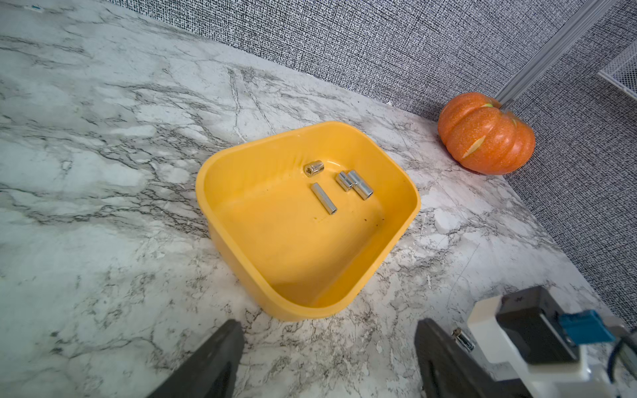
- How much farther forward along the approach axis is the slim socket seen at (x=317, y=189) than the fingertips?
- 19.9cm
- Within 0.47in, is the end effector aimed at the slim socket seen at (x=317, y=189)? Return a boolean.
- false
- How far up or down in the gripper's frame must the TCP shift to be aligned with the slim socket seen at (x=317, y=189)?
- down 2.8cm
